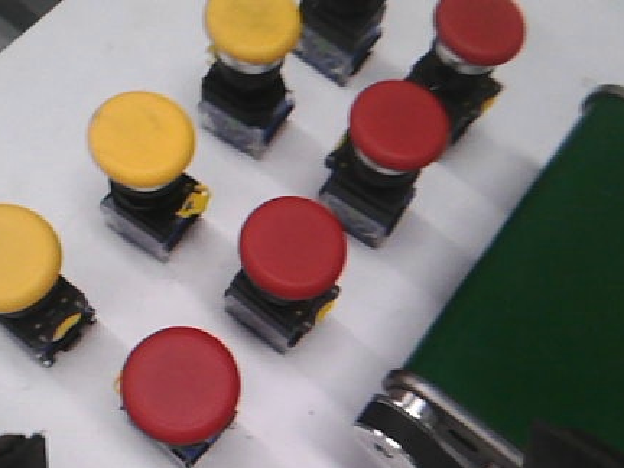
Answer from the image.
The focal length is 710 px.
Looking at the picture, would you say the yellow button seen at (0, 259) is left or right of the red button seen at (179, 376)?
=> Left
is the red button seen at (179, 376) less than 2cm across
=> No
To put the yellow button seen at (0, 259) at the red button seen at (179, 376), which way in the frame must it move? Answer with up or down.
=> Down
